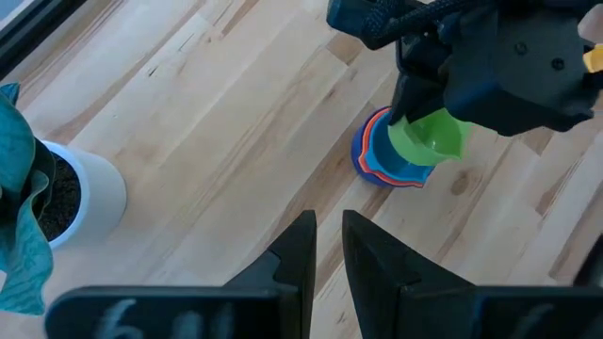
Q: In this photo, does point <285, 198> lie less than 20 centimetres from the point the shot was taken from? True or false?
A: False.
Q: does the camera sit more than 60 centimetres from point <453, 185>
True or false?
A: False.
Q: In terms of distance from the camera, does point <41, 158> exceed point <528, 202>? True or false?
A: False.
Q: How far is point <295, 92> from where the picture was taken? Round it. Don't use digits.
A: Thirty-six centimetres.
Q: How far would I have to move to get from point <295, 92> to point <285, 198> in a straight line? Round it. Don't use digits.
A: Thirteen centimetres.
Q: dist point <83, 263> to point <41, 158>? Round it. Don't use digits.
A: Seventeen centimetres.
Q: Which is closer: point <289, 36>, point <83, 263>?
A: Point <83, 263>.
